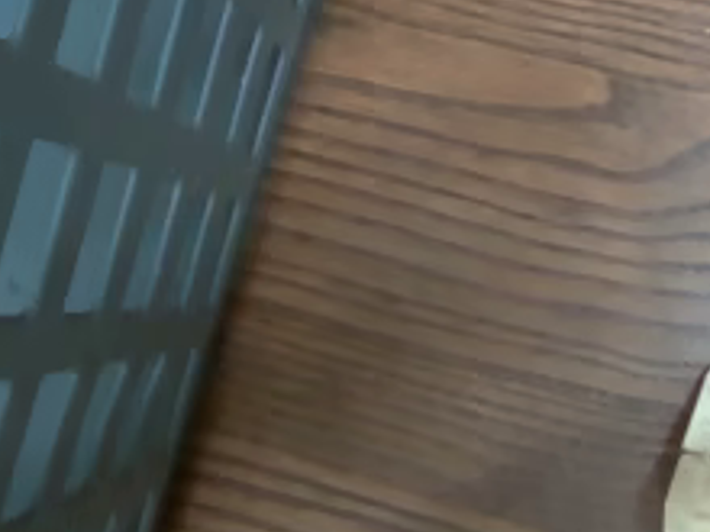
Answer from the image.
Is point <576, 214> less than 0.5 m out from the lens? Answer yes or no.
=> yes
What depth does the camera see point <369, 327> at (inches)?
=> around 11.4 in
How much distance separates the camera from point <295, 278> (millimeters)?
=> around 295 mm
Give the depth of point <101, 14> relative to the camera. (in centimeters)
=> around 16.8 cm
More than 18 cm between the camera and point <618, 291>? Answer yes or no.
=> yes
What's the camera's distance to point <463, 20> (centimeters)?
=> around 28.7 cm
